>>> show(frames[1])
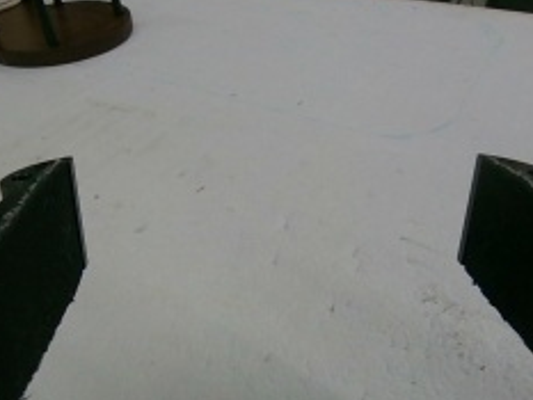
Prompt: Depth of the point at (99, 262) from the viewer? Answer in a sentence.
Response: The estimated depth of the point at (99, 262) from the camera is 17.7 cm.

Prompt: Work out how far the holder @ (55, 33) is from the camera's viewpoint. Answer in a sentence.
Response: Measured from the camera, the holder @ (55, 33) is 33.9 cm away.

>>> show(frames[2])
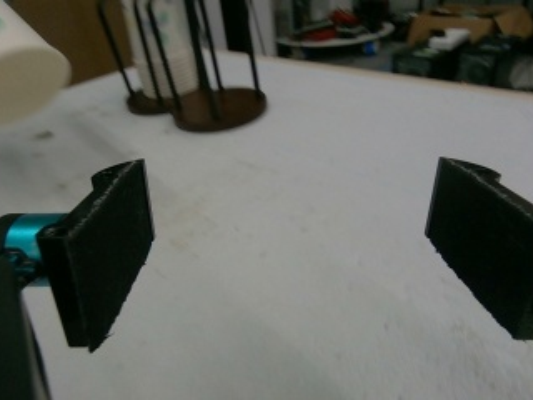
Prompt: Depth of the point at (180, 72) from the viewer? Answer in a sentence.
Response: In camera coordinates, the point at (180, 72) has a depth of 43.4 cm.

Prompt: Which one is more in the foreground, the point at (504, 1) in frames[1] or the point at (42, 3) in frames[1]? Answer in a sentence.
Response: When the point at (504, 1) in frames[1] and the point at (42, 3) in frames[1] are compared by distance to the camera, the closer is the point at (42, 3) in frames[1].

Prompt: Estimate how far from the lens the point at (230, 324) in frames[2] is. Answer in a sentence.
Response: Measured from the camera, the point at (230, 324) in frames[2] is 18.2 cm away.

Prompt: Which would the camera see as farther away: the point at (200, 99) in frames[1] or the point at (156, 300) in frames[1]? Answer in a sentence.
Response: Checking the point at (200, 99) in frames[1] against the point at (156, 300) in frames[1], the farther from the camera turns out to be the point at (200, 99) in frames[1].

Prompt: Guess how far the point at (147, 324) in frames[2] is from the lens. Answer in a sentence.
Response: The range from the camera to the point at (147, 324) in frames[2] is 18.7 cm.

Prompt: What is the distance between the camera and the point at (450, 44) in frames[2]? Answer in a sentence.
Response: Along the camera's viewing axis, the point at (450, 44) in frames[2] is 142.4 cm out.

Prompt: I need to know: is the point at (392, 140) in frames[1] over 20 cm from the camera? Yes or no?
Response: yes

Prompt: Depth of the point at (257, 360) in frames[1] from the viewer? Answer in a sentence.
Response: The distance from the camera to the point at (257, 360) in frames[1] is 14.6 cm.

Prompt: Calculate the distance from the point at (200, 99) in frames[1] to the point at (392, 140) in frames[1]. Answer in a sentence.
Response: The distance separating the point at (200, 99) in frames[1] and the point at (392, 140) in frames[1] is roughly 10.6 cm.

